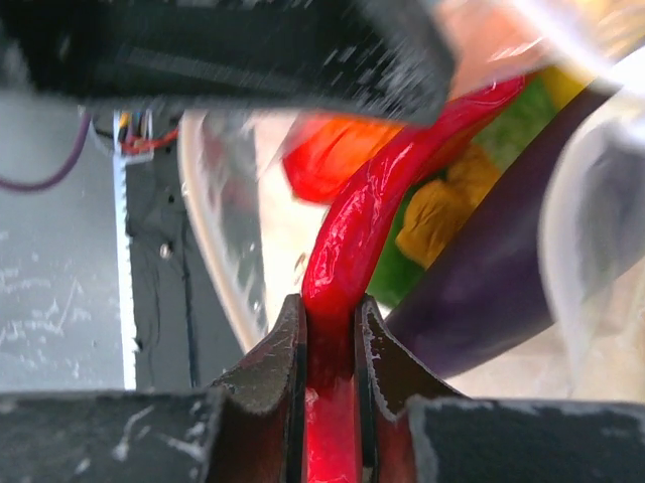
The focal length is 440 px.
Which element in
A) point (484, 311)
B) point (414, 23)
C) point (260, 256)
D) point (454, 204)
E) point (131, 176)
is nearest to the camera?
point (414, 23)

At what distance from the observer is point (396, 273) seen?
17.7cm

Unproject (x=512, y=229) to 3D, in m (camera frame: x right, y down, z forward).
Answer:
(0.057, -0.003, 0.127)

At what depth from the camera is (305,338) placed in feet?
0.336

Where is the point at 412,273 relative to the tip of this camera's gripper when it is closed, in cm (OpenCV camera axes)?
(3.2, -0.9, 2.7)

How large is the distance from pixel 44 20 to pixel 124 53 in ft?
0.042

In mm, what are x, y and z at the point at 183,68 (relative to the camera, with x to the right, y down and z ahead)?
(-27, -34, 87)

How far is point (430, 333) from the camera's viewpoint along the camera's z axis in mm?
138

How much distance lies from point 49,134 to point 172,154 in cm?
14.2

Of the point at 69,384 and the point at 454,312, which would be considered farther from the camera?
the point at 69,384

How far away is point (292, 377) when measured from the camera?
80mm

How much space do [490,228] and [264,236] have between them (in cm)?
22.0

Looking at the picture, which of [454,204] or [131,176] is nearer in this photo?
[454,204]

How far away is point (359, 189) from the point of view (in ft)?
0.393

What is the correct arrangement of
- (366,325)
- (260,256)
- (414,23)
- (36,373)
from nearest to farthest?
(414,23) → (366,325) → (260,256) → (36,373)

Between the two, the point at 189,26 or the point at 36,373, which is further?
the point at 36,373

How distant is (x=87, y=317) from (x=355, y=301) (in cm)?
33.8

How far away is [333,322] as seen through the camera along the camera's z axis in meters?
0.119

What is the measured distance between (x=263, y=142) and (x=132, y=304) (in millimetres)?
171

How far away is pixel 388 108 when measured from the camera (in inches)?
3.57

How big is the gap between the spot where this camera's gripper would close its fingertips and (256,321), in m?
0.192

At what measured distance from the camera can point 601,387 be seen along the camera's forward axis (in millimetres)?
248

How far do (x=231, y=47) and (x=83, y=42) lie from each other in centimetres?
2.7

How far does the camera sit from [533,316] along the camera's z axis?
130 millimetres

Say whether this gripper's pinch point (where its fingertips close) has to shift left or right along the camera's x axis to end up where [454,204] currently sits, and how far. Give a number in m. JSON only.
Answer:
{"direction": "right", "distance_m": 0.044}

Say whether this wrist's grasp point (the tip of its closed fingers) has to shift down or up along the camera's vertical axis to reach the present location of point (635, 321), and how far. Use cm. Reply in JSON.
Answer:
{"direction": "down", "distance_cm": 2.6}

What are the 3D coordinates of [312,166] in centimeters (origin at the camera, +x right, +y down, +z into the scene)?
(-0.3, -2.8, 16.1)
